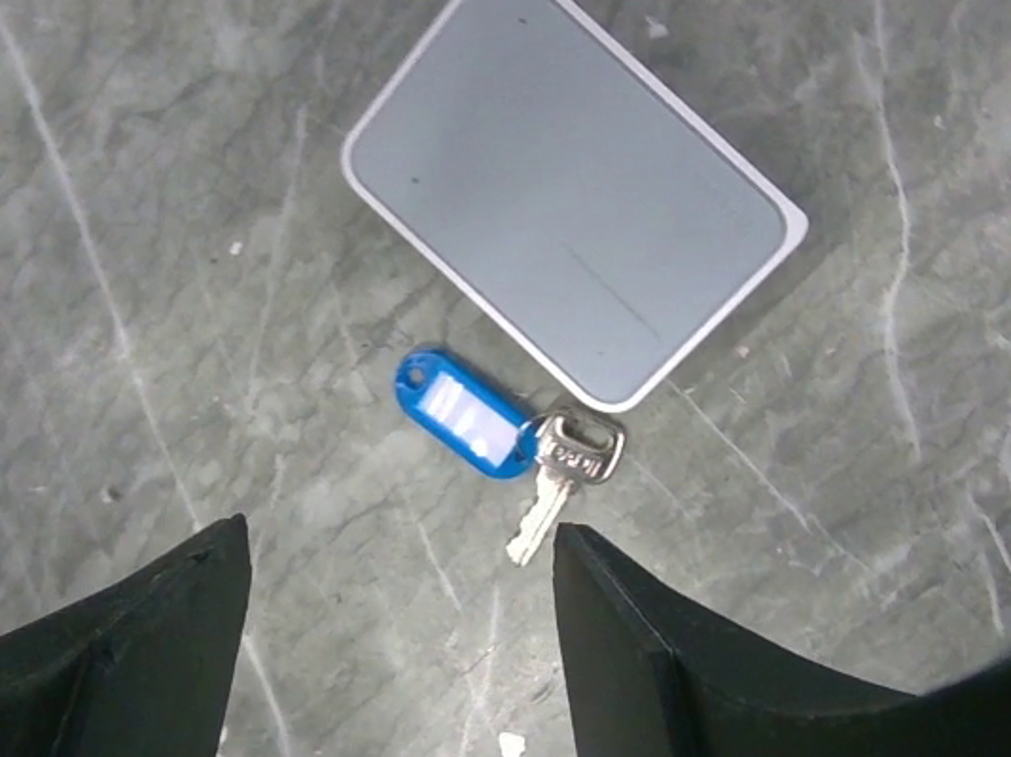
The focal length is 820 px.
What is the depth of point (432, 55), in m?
0.206
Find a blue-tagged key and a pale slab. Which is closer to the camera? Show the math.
Blue-tagged key: at (479, 422), depth ≈ 24.3 cm
Pale slab: at (572, 216), depth ≈ 20.7 cm
Depths: 20.7 < 24.3
Closer to the camera: pale slab
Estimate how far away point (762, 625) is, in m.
0.243
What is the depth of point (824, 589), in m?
0.236
